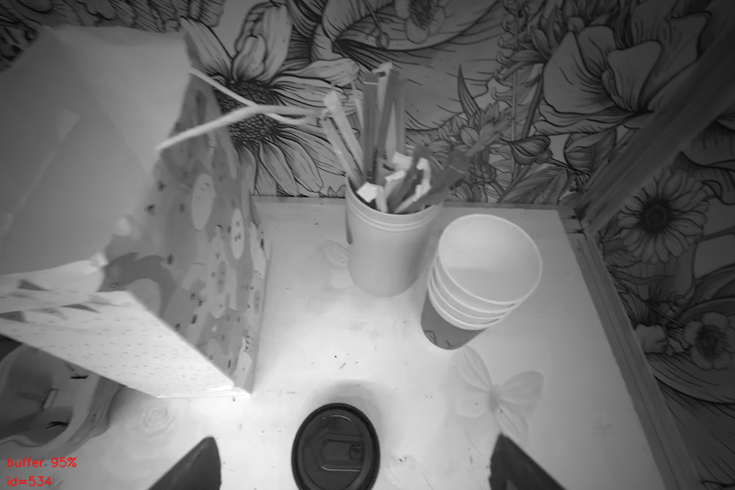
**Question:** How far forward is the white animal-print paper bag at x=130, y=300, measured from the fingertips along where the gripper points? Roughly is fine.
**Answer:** Looks like 7 cm.

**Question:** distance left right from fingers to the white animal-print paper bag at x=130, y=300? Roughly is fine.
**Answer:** For the white animal-print paper bag at x=130, y=300: 11 cm left.

